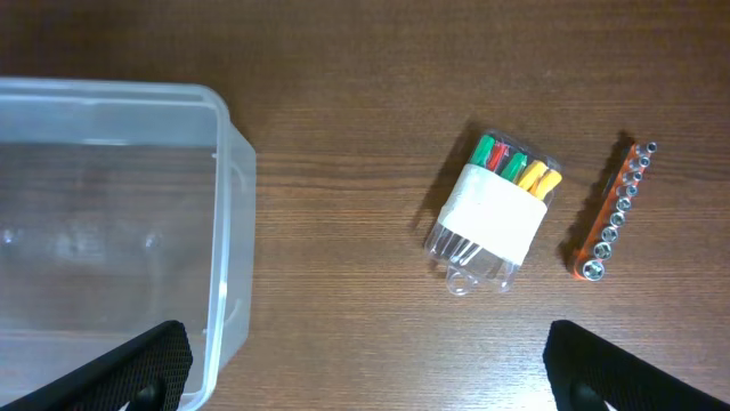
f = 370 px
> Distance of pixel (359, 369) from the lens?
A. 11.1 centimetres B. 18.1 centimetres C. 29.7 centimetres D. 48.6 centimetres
C
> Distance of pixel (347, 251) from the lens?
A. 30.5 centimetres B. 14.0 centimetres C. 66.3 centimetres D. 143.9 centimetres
A
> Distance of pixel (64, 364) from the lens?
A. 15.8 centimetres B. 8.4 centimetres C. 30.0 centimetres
C
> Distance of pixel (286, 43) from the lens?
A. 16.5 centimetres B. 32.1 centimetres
B
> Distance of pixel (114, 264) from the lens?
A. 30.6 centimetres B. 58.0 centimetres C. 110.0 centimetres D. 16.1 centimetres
A
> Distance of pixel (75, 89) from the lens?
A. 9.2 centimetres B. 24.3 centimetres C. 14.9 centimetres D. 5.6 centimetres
B
